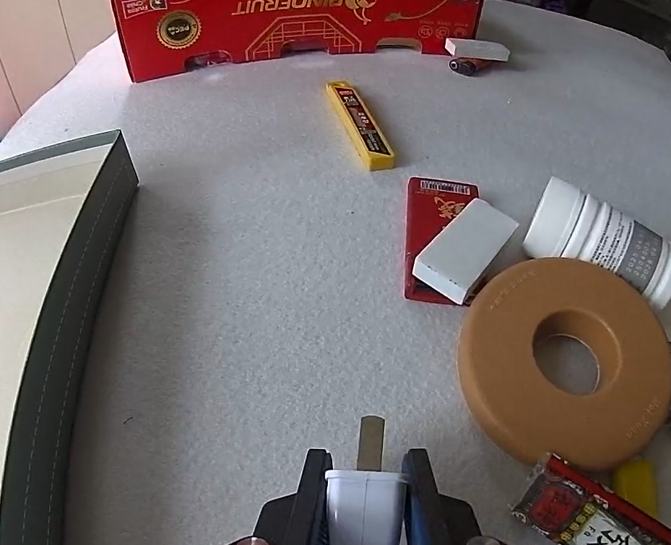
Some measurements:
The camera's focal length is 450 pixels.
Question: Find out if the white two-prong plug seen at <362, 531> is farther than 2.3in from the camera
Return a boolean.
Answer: True

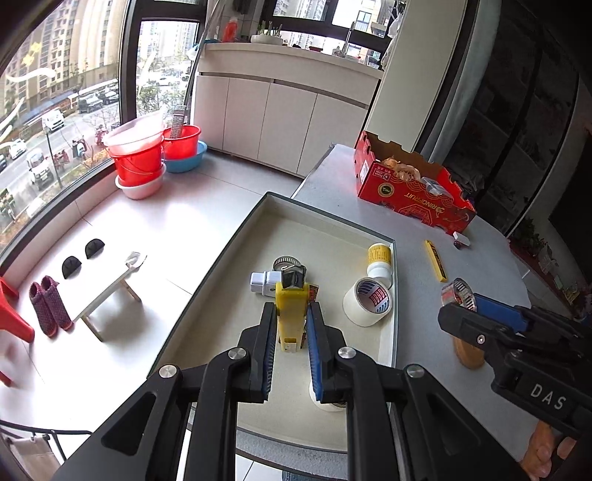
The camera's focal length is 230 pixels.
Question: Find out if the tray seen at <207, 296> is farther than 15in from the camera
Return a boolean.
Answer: False

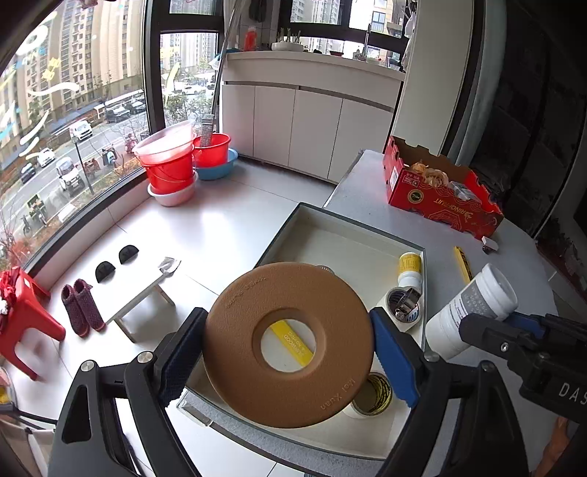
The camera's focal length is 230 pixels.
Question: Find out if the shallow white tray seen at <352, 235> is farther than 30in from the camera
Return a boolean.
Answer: False

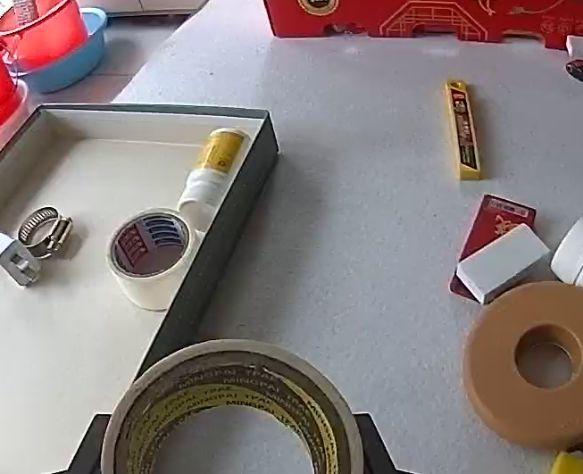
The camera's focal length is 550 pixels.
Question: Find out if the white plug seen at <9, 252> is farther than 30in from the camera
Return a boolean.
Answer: False

